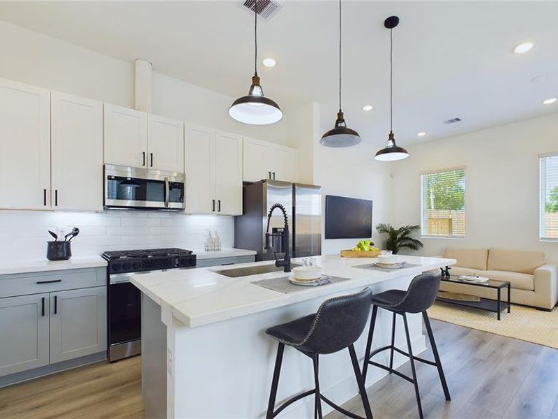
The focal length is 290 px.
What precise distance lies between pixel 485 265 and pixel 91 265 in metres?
5.91

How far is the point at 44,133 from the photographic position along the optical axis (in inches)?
110

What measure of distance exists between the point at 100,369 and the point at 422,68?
14.9ft

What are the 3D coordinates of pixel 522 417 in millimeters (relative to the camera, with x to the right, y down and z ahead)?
(1639, 1399, 1870)

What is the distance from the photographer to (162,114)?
3780 millimetres

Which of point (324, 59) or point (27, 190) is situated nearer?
point (27, 190)

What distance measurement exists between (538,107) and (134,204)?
594 centimetres

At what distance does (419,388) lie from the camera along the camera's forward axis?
2.26 meters

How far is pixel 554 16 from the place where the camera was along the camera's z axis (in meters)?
2.43

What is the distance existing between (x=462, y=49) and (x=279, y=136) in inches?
108

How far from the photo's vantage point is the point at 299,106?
4596 mm

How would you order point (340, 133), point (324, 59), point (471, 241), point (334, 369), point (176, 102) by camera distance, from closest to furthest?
1. point (334, 369)
2. point (340, 133)
3. point (324, 59)
4. point (176, 102)
5. point (471, 241)

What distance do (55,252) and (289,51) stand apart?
3.06 m

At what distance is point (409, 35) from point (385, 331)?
280 cm

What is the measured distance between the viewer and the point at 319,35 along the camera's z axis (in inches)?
113

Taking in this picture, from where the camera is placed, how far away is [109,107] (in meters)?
3.12

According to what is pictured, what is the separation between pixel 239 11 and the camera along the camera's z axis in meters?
2.60

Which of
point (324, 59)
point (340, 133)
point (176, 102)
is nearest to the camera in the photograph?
point (340, 133)

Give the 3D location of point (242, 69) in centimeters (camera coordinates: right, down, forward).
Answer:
(-42, -168, 357)

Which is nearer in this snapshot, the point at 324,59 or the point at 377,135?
the point at 324,59

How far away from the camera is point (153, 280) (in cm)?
181

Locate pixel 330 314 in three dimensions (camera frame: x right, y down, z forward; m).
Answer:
(0.25, 0.50, 1.39)

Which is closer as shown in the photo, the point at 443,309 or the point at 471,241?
the point at 443,309
